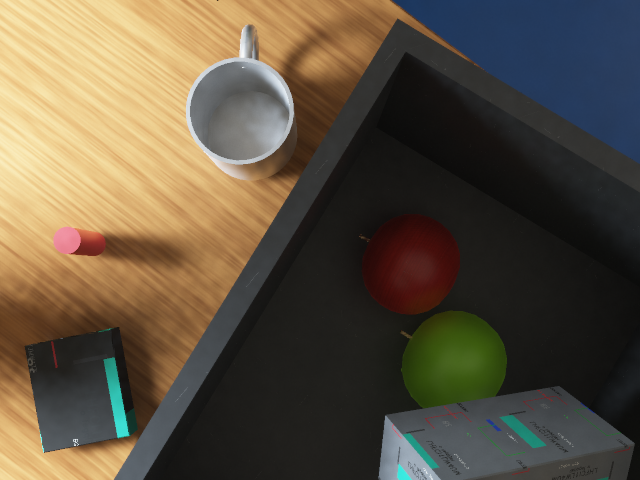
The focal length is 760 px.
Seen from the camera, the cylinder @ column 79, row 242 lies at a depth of twenty-two inches.
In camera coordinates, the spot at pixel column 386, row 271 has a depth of twenty-two inches.
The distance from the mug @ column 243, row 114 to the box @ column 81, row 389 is ten inches.
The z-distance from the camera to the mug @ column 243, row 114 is twenty-five inches.
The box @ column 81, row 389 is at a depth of twenty-four inches.
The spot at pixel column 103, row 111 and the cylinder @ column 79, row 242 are five inches apart.
